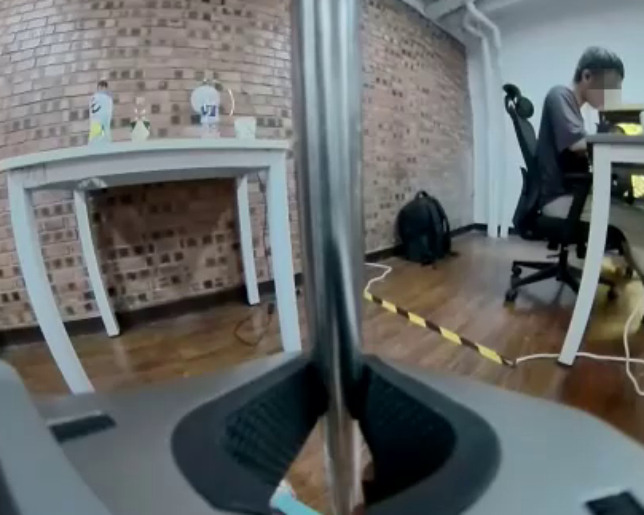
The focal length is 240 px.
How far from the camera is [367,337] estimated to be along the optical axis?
97.3cm

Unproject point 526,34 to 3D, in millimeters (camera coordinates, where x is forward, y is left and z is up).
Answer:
(1339, -2155, 2303)

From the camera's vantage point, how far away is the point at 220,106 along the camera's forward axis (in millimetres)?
1045

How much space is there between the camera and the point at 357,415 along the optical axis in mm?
104

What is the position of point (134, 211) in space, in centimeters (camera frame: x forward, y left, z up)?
(97.2, 89.0, 19.3)

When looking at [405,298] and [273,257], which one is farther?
[405,298]

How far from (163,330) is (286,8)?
1.96 meters

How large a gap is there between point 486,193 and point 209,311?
300.4 cm

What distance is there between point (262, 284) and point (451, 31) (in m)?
3.39

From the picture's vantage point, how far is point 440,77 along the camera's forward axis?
73.59 inches

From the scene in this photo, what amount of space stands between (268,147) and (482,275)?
4.943 ft

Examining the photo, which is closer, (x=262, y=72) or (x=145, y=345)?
(x=145, y=345)

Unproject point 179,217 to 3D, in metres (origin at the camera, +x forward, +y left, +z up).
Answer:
(1.089, 0.707, 0.181)

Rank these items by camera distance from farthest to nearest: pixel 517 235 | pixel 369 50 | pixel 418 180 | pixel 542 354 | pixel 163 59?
pixel 517 235 > pixel 418 180 > pixel 369 50 > pixel 163 59 > pixel 542 354

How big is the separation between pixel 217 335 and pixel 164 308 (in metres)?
0.37

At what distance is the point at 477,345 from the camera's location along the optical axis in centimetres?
81.1

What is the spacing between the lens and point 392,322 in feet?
3.44

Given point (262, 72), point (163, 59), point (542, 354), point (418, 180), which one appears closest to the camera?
point (542, 354)

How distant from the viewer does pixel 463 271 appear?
4.934ft

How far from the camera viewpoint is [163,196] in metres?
1.03

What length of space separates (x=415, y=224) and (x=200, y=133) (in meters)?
1.53

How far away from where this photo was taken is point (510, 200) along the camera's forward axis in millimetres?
2050

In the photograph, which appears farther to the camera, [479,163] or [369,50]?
[479,163]
